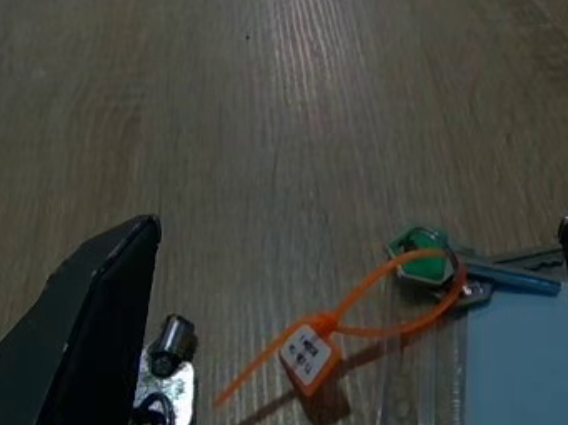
From the look of it, the orange tag @ column 310, row 355 is nineteen centimetres from the camera.
